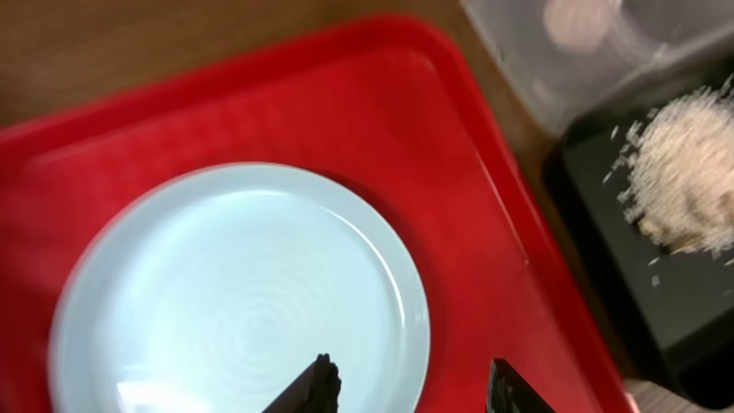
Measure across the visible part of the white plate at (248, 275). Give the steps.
Real size ≈ 19.1 cm
Edges: (57, 314), (427, 314)
Size in the image = 427 - 57 = 370 px
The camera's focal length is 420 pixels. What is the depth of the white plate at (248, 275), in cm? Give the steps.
Distance = focal length · real size / size in the image = 420 · 19.1 / 370 = 21.7 cm
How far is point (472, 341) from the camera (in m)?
0.251
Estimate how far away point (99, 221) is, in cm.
22.8
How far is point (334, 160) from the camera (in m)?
0.255
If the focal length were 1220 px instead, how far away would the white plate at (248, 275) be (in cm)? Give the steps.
Distance = focal length · real size / size in the image = 1220 · 19.1 / 370 = 63.0 cm
